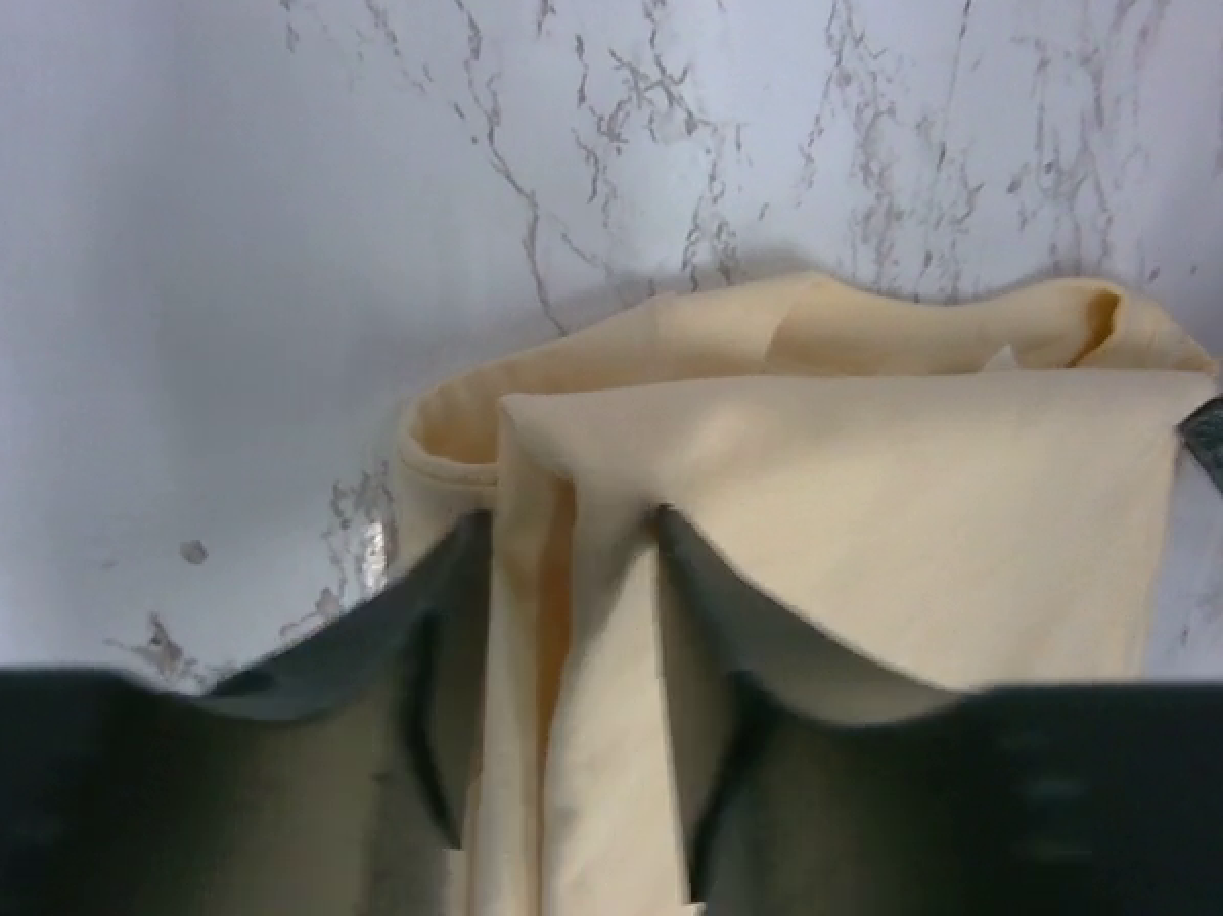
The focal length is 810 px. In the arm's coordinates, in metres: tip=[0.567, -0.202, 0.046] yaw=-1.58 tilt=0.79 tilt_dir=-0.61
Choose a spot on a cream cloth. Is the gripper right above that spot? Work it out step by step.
Cream cloth: pixel (958, 518)
Spot straight below the gripper: (570, 529)
Offset right in the image ≈ 0.111 m
Offset up in the image ≈ -0.018 m
Image right, in the arm's axes = (cos(yaw), sin(yaw)) = (cos(-1.58), sin(-1.58)) = (-0.009, -1.000)
Image up, in the arm's axes = (-sin(yaw), cos(yaw)) = (1.000, -0.009)
Move = offset right · image right + offset up · image up = 0.111 · (-0.009, -1.000) + (-0.018) · (1.000, -0.009) = (-0.019, -0.111) m
New position = tip + move = (0.567, -0.202) + (-0.019, -0.111) = (0.548, -0.313) m
Distance to move = √((-0.019)² + (-0.111)²) = 0.113 m
Lined up (within 0.02 m)? 0.113 ≥ 0.02, so no
